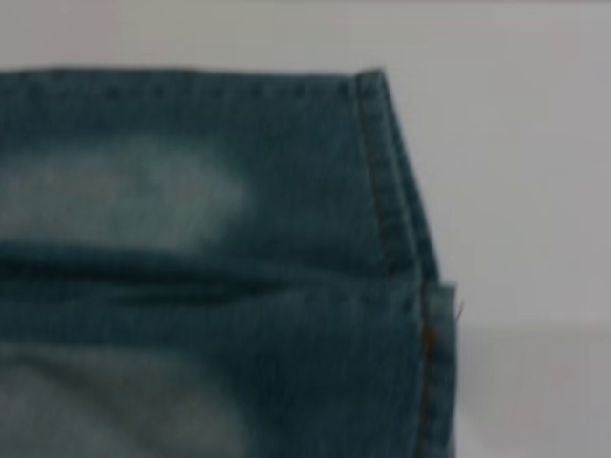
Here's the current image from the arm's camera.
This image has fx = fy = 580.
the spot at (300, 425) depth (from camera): 0.253 meters
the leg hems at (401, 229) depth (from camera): 0.305 meters
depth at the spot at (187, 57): 0.394 meters
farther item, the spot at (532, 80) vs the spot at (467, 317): The spot at (532, 80)
